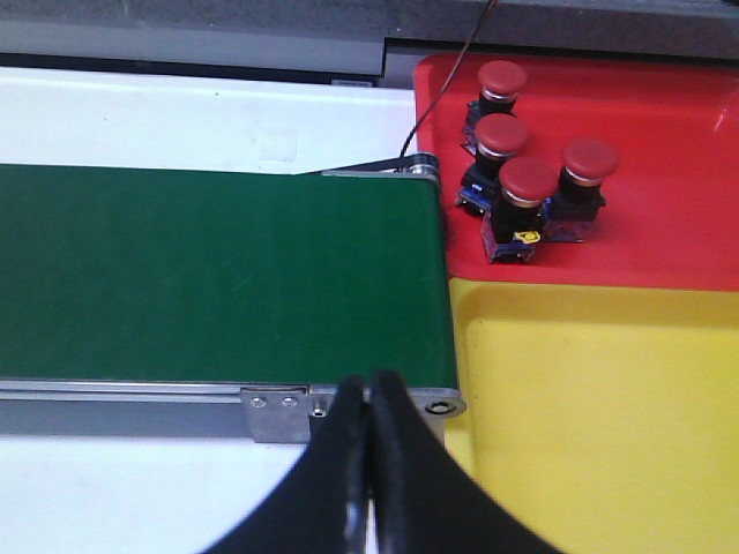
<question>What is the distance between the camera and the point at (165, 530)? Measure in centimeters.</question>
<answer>It's roughly 30.2 cm from the lens.</answer>
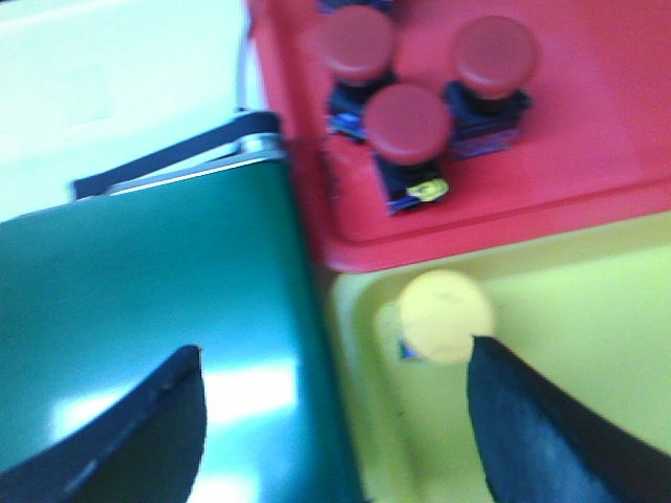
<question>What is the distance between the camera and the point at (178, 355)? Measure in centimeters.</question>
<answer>It's roughly 10.6 cm from the lens.</answer>
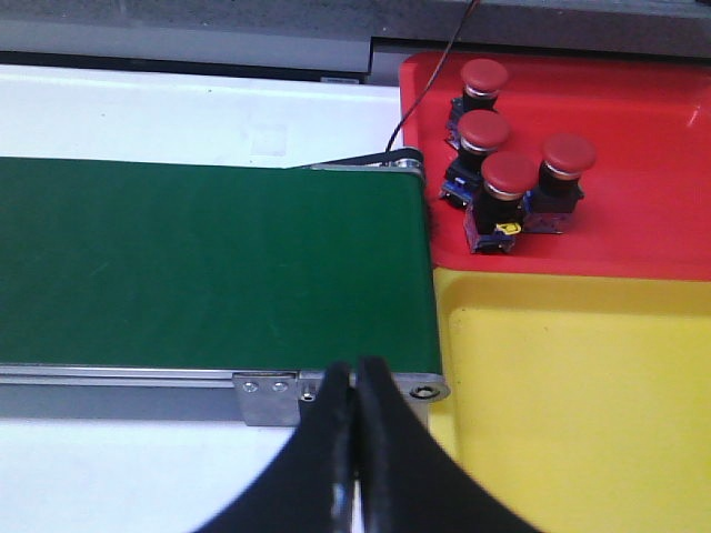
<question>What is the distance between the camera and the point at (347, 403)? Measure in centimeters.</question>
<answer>It's roughly 9.2 cm from the lens.</answer>
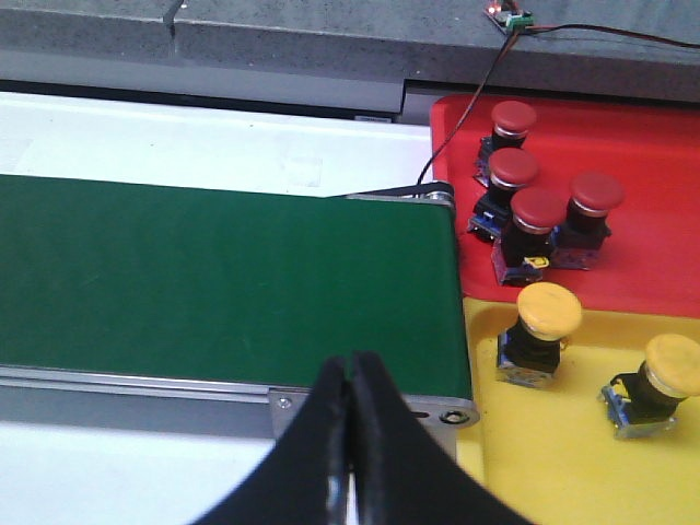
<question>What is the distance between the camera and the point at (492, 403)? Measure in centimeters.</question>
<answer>It's roughly 36.4 cm from the lens.</answer>
